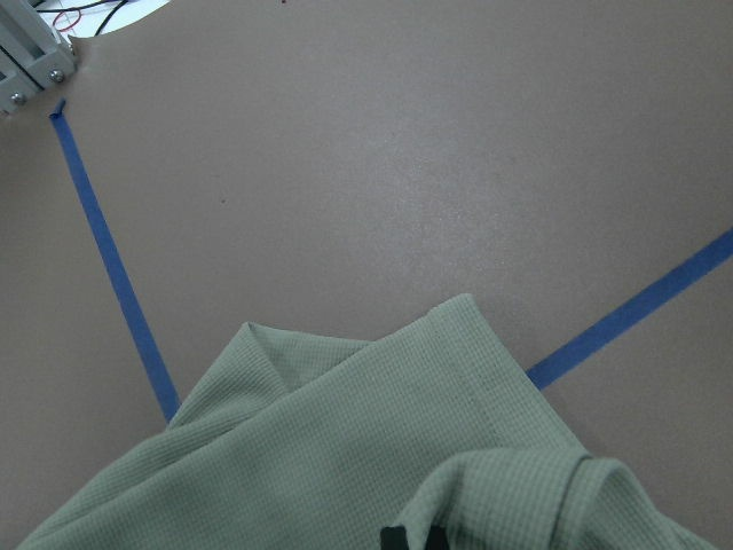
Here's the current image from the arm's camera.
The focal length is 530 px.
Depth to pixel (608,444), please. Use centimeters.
21 centimeters
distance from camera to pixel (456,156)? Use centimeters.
29 centimeters
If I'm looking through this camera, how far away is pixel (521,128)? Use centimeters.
29 centimeters
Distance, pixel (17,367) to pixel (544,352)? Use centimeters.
28 centimeters
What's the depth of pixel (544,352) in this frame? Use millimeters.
233 millimeters
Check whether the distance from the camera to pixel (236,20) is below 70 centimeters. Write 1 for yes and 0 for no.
1
